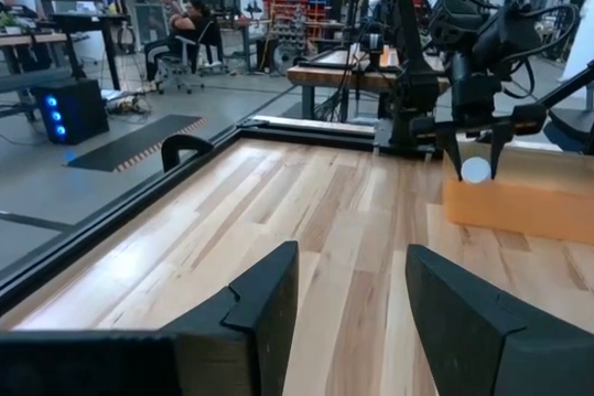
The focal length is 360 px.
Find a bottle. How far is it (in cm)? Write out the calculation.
Location: (475, 169)
Edge pixels: (461, 169), (489, 169)
Size in the image = 489 - 461 = 28 px
Physical size: about 3.7 cm
Depth = focal length * physical size / size in the image = 360 * 3.7 / 28 = 47.6 cm
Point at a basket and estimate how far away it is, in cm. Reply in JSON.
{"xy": [553, 203], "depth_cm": 46.1}
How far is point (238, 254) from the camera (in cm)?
44.0
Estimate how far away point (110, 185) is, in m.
2.450
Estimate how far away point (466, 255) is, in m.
0.452
